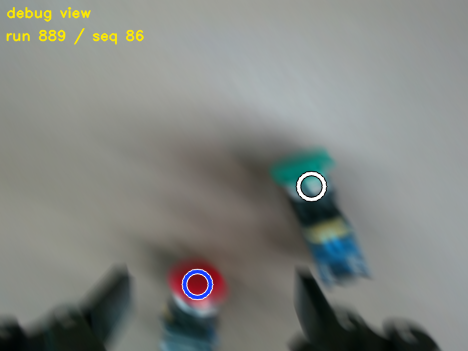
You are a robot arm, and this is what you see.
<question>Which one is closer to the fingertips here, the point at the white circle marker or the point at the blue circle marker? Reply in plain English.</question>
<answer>The point at the blue circle marker, it's closer.</answer>
